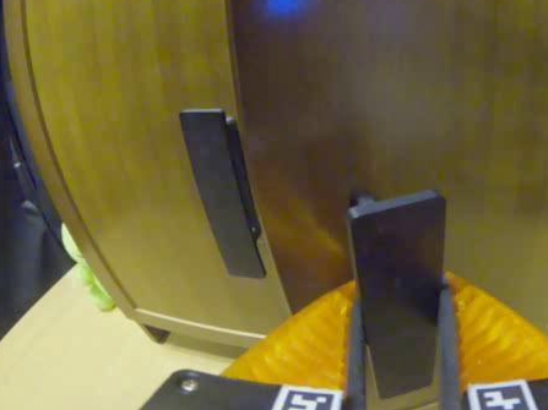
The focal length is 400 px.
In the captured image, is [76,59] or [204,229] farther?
[204,229]

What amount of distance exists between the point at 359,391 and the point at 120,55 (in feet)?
0.62

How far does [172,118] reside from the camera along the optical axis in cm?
19.1

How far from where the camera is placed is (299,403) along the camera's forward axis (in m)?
0.08

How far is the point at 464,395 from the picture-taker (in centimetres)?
7.2

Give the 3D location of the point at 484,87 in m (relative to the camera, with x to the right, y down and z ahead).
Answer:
(0.073, -0.046, 0.118)

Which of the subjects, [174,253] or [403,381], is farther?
[174,253]

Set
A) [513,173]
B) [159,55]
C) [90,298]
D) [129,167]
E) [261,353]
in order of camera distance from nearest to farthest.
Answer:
[261,353], [513,173], [159,55], [129,167], [90,298]

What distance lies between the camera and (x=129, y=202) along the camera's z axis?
243mm

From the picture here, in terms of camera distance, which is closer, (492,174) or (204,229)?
(492,174)

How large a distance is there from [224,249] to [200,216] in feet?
0.14

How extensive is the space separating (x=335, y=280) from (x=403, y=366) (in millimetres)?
50

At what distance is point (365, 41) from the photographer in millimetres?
109

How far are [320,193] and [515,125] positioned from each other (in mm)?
80

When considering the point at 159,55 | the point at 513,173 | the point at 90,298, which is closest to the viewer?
the point at 513,173

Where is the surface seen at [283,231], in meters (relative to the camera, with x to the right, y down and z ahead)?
(0.003, 0.011, 0.146)

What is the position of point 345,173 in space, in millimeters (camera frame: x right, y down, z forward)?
(25, -12, 135)

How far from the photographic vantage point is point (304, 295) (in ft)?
0.54

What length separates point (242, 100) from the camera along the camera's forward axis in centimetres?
11.8

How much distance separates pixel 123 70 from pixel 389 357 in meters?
0.19

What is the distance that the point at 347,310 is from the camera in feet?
0.42

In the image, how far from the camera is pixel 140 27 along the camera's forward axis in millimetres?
166

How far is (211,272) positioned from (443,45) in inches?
8.34
